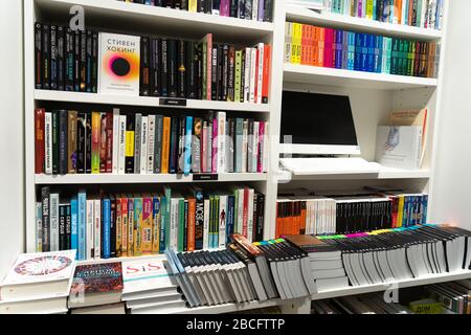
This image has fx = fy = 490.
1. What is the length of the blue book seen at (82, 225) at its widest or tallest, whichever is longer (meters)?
Approximately 0.21 metres.
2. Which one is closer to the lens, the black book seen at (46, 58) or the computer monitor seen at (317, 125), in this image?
The black book.
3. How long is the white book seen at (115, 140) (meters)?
Approximately 0.20 metres.
